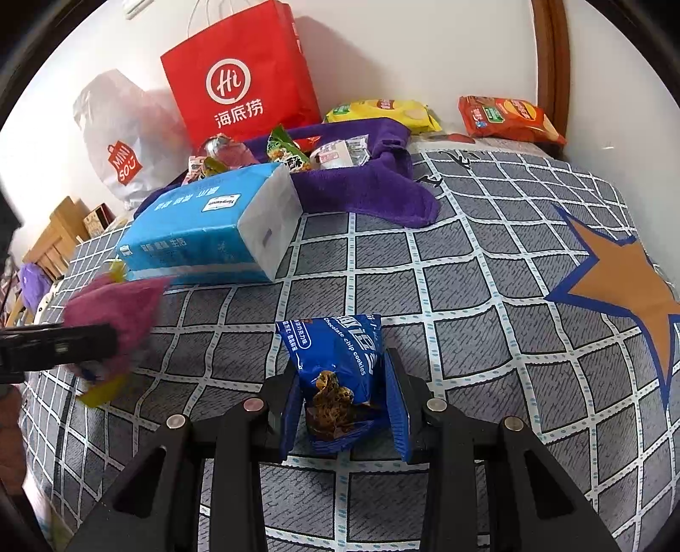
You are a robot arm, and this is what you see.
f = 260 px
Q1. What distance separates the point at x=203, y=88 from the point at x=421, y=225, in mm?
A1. approx 421 mm

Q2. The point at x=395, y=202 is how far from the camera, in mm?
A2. About 190 mm from the camera.

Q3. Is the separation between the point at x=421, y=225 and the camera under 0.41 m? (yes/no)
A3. yes

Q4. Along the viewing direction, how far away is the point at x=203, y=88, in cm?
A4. 29.0 cm.

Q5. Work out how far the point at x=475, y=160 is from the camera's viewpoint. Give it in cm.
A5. 24.3 cm from the camera.

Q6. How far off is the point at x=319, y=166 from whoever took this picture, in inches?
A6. I'd estimate 10.0 in.

